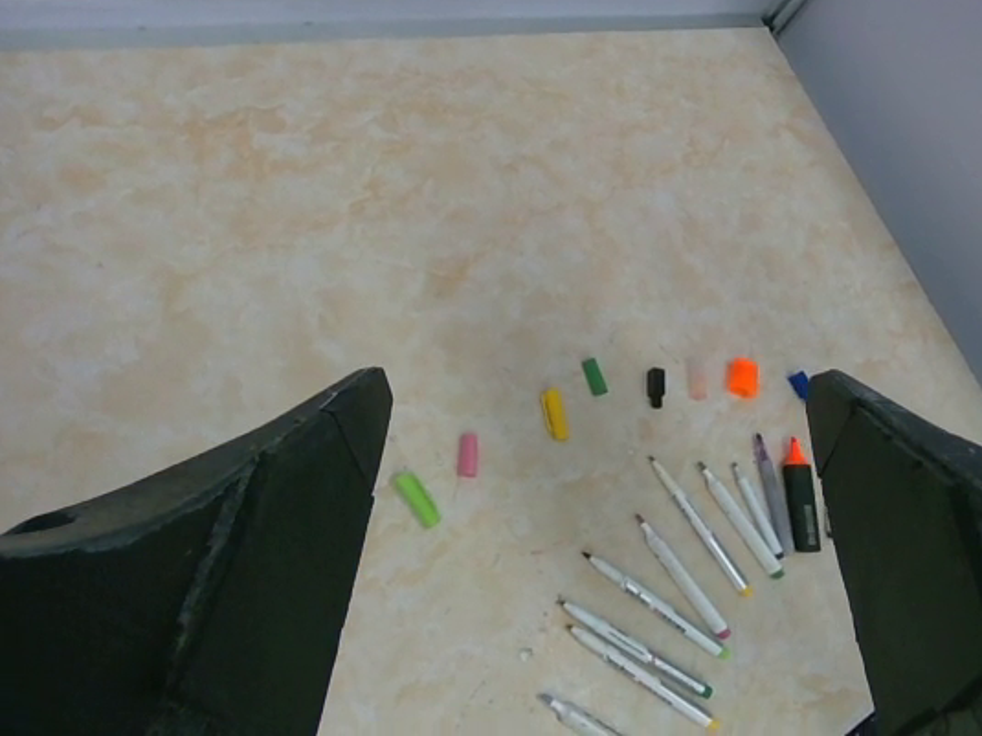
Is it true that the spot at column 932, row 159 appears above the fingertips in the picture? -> yes
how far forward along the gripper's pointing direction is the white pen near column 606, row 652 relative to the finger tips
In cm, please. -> 5.1 cm
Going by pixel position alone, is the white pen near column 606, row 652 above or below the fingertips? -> below
